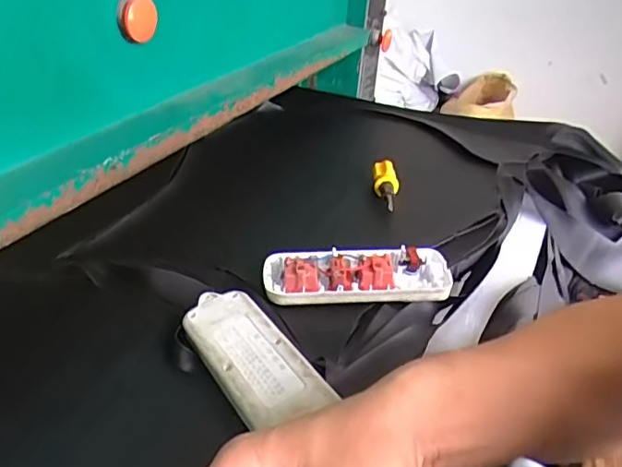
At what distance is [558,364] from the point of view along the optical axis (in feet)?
0.962

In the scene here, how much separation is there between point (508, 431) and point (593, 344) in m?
0.073

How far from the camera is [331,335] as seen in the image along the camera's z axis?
43.6 cm

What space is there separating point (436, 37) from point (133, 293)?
143.7cm

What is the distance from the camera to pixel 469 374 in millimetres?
282

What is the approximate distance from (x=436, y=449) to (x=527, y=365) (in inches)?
2.80

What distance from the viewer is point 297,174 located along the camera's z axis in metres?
0.913

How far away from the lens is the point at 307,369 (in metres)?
0.370

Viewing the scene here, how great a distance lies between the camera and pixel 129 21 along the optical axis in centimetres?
49.1

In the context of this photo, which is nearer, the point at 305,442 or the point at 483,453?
the point at 305,442

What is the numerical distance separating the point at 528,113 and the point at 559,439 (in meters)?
2.053

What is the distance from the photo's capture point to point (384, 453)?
22.7cm

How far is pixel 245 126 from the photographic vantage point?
0.865 meters

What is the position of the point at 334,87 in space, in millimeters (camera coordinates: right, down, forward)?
(43, -270, 1019)

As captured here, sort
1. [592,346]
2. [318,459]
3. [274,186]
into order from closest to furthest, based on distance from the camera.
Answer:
[318,459] < [592,346] < [274,186]

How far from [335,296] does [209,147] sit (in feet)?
1.636

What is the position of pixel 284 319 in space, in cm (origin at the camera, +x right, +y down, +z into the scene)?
(-2.1, 6.9, 44.2)

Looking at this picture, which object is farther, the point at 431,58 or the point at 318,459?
the point at 431,58

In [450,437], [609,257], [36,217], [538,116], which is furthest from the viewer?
[538,116]

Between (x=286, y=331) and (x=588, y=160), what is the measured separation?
20.64 inches

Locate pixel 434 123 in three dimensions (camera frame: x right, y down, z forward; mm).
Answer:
(181, -162, 808)

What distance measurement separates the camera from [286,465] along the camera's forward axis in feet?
0.748

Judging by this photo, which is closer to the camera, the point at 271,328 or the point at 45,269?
the point at 271,328
